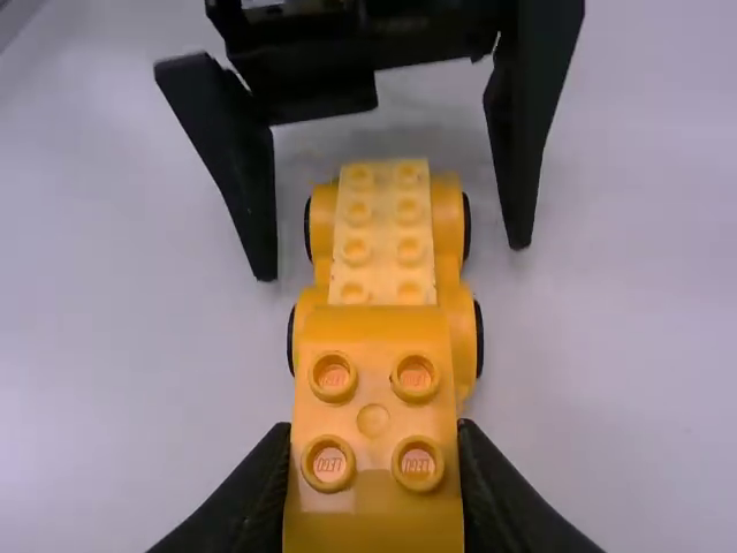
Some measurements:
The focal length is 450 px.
Depth of the spot at (x=430, y=336) from the viewer in millimetres? About 93 mm
Estimate how far from the lens the spot at (x=366, y=301) is. In millimetres, please. About 128 mm
Quick one: the spot at (x=137, y=510) or the spot at (x=350, y=341), which is farther out from the camera? The spot at (x=137, y=510)
Report the depth value at the yellow block seen at (x=374, y=432). In millimetres, please. About 83 mm
At what distance from the camera does the spot at (x=586, y=236) appear in millimetres? About 186 mm
Between the spot at (x=297, y=232) and the spot at (x=159, y=516), which is further from where the shot was taken? The spot at (x=297, y=232)
